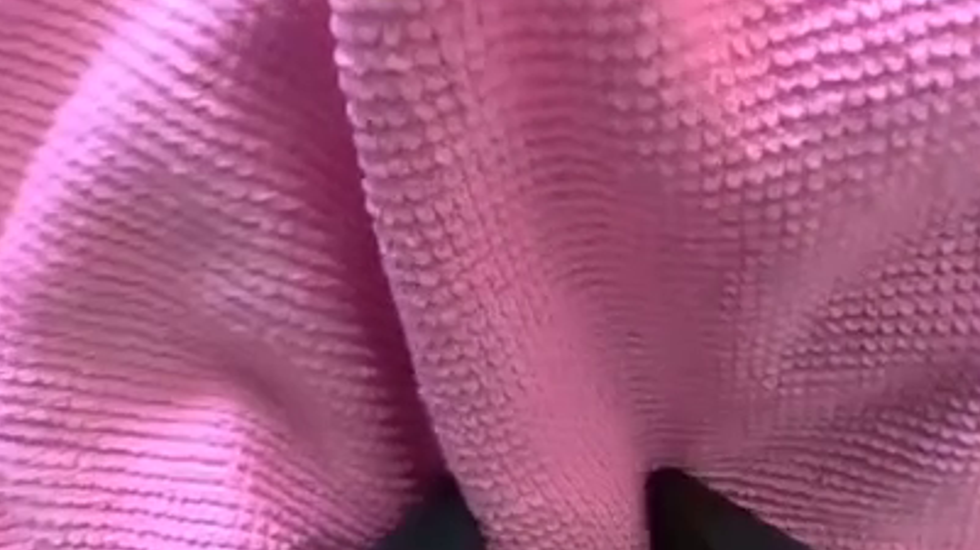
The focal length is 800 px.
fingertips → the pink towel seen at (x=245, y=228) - 6 cm
